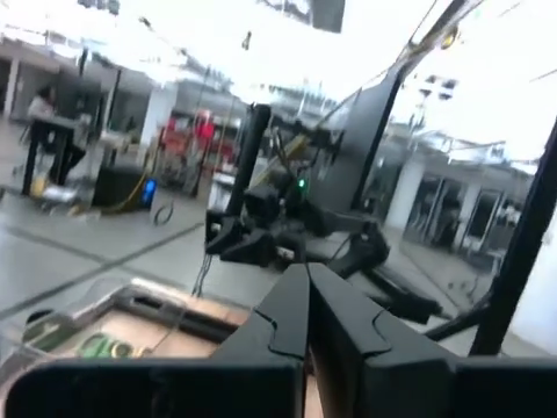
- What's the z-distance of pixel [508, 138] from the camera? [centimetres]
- Approx. 423cm
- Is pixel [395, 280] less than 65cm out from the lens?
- No
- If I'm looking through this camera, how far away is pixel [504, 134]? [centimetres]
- Approx. 424cm
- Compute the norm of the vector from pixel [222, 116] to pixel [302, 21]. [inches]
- Approx. 61in
